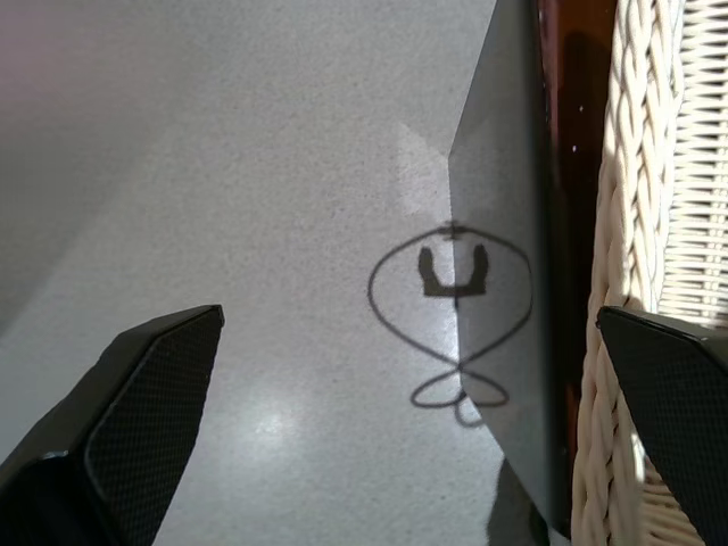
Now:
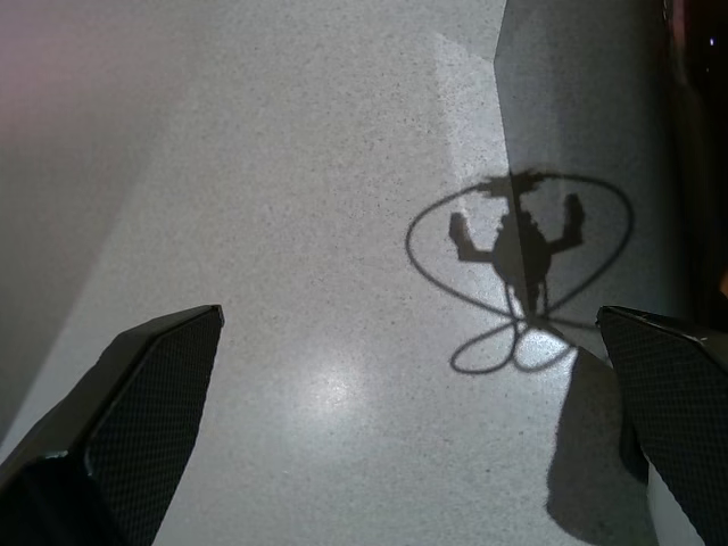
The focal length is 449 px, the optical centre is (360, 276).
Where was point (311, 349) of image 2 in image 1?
[253, 398]
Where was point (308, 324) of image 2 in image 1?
[253, 373]
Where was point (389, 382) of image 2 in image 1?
[325, 438]
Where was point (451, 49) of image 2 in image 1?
[413, 140]
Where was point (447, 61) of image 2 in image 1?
[408, 150]
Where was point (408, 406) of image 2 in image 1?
[341, 463]
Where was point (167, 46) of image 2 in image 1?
[149, 89]
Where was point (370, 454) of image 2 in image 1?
[299, 506]
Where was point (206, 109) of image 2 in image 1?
[179, 154]
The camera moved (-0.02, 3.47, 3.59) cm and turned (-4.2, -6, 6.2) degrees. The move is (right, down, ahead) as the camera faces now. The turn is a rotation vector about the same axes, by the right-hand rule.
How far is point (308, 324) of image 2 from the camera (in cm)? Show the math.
In image 1: (253, 373)
Lens distortion: small
With the camera's turn undone = (253, 373) rotated by (4.2, 6, -6.2) degrees = (312, 346)
Shift in y = 346 - 324 = 22 px
Pixels from centre = 346 - 276 = 70 px
Depth = (focal length · move down - pixels from centre · move ahead) / shift = (449 · 3.47 - 70 · 3.59) / 22 = (1558.03 - 251.3) / 22 = 1306.73 / 22 = 59.4 cm
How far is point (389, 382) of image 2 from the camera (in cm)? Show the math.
In image 1: (325, 438)
Lens distortion: small
With the camera's turn undone = (325, 438) rotated by (4.2, 6, -6.2) degrees = (388, 402)
Shift in y = 402 - 382 = 20 px
Pixels from centre = 402 - 276 = 126 px
Depth = (focal length · move down - pixels from centre · move ahead) / shift = (449 · 3.47 - 126 · 3.59) / 20 = (1558.03 - 452.34) / 20 = 1105.69 / 20 = 55.3 cm
